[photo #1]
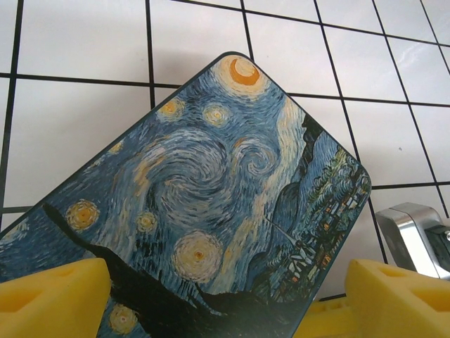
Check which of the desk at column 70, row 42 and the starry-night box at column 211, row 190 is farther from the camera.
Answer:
desk
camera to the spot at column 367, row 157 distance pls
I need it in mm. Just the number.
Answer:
284
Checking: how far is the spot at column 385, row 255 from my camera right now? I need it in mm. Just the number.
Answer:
254
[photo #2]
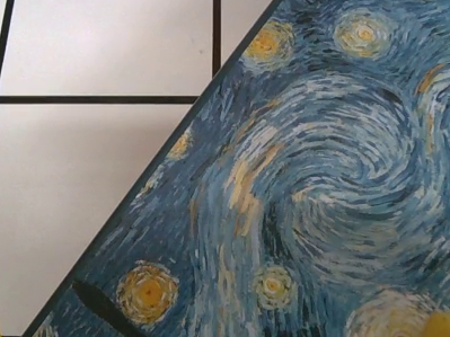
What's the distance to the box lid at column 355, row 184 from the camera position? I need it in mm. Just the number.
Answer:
102
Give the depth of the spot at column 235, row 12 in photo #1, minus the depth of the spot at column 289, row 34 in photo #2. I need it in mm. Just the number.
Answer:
175
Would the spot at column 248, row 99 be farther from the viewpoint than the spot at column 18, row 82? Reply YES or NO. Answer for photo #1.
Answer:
NO
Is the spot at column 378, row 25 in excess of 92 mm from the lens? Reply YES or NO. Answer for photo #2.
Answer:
YES
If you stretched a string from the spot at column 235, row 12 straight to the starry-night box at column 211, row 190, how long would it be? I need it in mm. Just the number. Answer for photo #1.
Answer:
230
